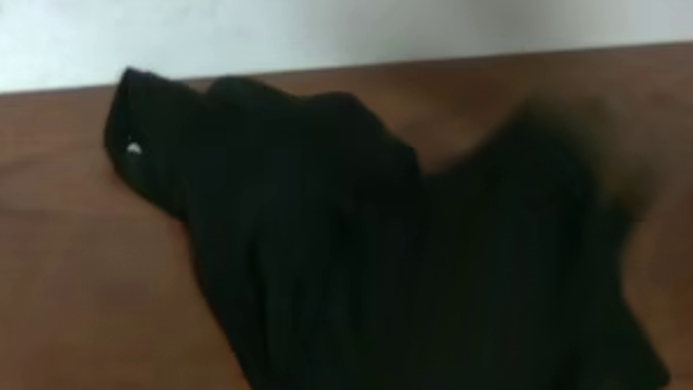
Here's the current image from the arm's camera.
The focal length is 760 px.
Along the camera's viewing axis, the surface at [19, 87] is 57.9 cm out.
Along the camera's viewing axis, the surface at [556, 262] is 51.5 cm out.
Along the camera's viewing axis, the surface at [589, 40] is 77.7 cm out.
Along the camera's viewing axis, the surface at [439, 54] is 72.0 cm out.
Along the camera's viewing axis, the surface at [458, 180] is 56.6 cm out.
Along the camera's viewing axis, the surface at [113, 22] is 56.5 cm out.
